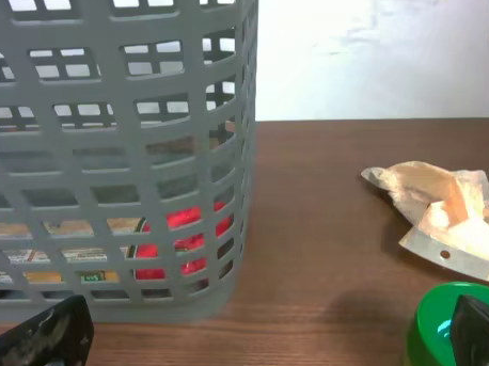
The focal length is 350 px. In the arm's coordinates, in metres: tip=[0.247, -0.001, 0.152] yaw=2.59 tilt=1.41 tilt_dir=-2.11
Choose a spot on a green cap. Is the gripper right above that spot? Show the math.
Green cap: at (428, 344)
Spot straight below the gripper: below the image
Offset right in the image ≈ 0.073 m
Offset up in the image ≈ 0.039 m
Image right, in the arm's axes = (cos(yaw), sin(yaw)) = (cos(2.59), sin(2.59)) = (-0.852, 0.524)
Image up, in the arm's axes = (-sin(yaw), cos(yaw)) = (-0.524, -0.852)
Move = offset right · image right + offset up · image up = 0.073 · (-0.852, 0.524) + 0.039 · (-0.524, -0.852) = (-0.083, 0.005) m
New position = tip + move = (0.247, -0.001) + (-0.083, 0.005) = (0.164, 0.004) m
Length of the move = √((-0.083)² + 0.005²) = 0.083 m
Lined up (within 0.02 m)? 0.083 ≥ 0.02, so no
